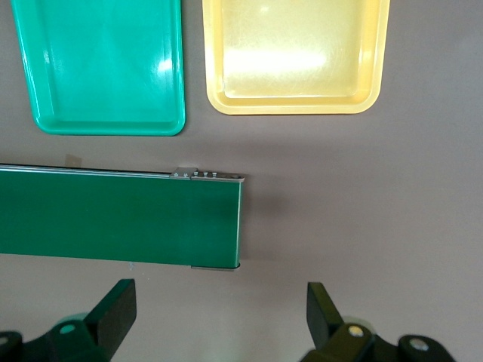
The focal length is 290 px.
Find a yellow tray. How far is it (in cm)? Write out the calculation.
Location: (297, 56)
Edges: (205, 57), (383, 57)
Span in the image = 383 − 205 = 178 px
Physical span ≈ 26.6 cm
Distance from the camera = focal length × physical span / span in the image = 290 × 26.6 / 178 = 43.3 cm
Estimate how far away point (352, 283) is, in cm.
56.6
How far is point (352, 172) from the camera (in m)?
0.505
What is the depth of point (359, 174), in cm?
50.5
